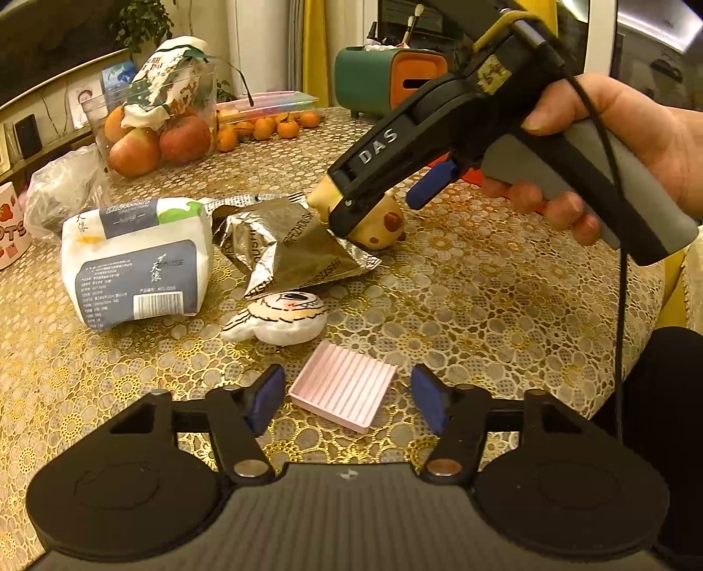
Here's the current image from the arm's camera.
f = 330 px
1. What depth does the camera see the spot at (599, 294) at in centimetres? No need to be exact.
The spot at (599, 294) appears at a camera distance of 21 cm.
2. Could you estimate how far the spot at (531, 536) is from the camera in centimetres? No need to be exact.
The camera sees the spot at (531, 536) at a depth of 4 cm.
3. How far apart, point to point, are the spot at (88, 320) and the spot at (352, 36) in centimetres? No need to be exact.
The distance of the spot at (88, 320) from the spot at (352, 36) is about 172 cm.
4. Range to the spot at (88, 320) in centimetres? No need to be exact.
The scene depth at the spot at (88, 320) is 17 cm.
